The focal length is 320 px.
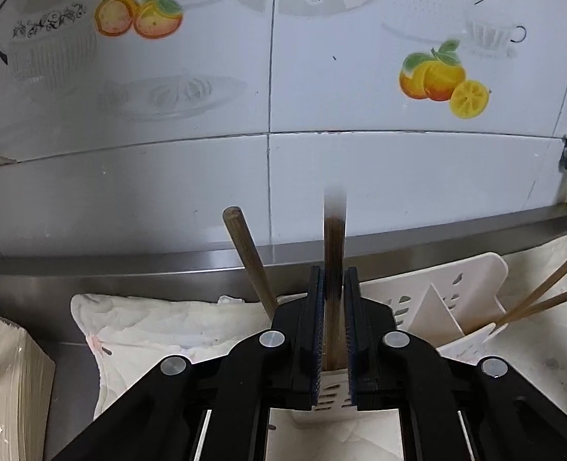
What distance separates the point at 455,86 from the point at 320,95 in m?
0.120

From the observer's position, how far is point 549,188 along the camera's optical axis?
32.1 cm

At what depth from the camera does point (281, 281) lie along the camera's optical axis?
0.966 ft

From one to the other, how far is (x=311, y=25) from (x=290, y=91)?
0.051m

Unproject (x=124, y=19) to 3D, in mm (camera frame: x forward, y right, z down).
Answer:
(160, -114, -133)

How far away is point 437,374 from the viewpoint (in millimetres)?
64

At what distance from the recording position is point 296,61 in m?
0.198

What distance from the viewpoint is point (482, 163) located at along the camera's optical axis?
0.277 metres

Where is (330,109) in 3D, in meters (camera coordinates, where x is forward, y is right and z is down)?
(0.225, 0.034, -0.090)

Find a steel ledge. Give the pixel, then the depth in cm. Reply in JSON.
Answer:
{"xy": [124, 265], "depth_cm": 27.3}

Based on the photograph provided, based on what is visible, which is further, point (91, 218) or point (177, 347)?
point (177, 347)

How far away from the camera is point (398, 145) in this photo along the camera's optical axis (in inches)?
9.94

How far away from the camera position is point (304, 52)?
0.194m

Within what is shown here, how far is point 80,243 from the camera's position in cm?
26.9

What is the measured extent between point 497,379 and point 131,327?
0.299 m

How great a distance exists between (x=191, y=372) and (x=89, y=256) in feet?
0.876

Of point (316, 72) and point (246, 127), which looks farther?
point (246, 127)

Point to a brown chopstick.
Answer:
(333, 245)

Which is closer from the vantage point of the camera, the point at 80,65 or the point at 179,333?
the point at 80,65

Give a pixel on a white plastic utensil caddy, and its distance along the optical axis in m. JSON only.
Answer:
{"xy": [439, 302], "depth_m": 0.235}
